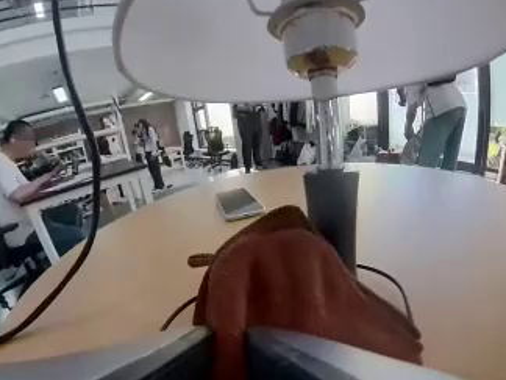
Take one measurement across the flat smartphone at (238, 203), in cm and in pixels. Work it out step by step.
Real span ≈ 8.1 cm
Endpoints: (219, 208), (257, 200)
Span in pixels = √((257 - 219)² + (208 - 200)²) = 39 px
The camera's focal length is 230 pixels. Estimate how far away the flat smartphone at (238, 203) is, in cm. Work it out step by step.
Depth = focal length · real span / span in pixels = 230 · 8.1 / 39 = 47.8 cm
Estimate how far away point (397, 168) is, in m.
0.60
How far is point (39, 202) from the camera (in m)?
1.12
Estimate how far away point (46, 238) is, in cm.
118.6
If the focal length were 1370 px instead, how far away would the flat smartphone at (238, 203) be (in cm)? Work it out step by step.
Depth = focal length · real span / span in pixels = 1370 · 8.1 / 39 = 284.5 cm
